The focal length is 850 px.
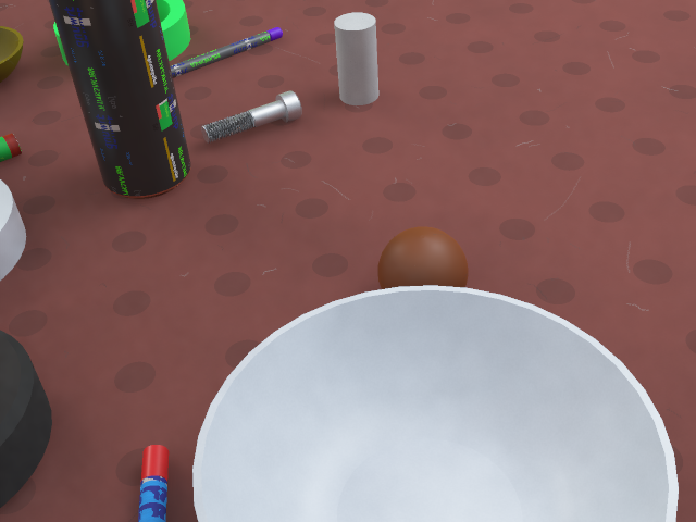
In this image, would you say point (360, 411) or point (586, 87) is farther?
point (586, 87)

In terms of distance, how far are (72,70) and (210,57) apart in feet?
0.589

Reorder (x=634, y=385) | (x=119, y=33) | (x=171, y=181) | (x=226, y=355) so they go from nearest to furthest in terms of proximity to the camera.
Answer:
(x=634, y=385)
(x=226, y=355)
(x=119, y=33)
(x=171, y=181)

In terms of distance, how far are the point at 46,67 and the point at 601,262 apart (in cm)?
43.4

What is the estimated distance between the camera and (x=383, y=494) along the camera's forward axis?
33.4cm

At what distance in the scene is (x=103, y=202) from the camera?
50.2cm

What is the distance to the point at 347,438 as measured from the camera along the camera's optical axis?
35.2 centimetres

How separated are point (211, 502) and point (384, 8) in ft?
1.606

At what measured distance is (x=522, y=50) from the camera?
2.013ft

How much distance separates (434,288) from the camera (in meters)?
0.359

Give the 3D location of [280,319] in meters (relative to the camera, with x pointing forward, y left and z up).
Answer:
(0.418, 0.033, -0.029)

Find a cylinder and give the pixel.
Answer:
[357, 58]

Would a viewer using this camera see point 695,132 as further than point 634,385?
Yes

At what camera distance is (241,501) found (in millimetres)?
309

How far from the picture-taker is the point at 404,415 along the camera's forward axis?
1.180ft

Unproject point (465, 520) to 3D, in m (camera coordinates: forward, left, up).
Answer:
(0.323, -0.045, -0.098)

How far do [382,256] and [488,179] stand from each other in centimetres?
12.3

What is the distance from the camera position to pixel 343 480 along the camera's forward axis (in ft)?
1.114

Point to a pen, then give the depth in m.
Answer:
[225, 51], 0.627 m

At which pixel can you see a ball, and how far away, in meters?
(422, 260), 0.385 meters

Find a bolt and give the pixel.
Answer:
(255, 117)
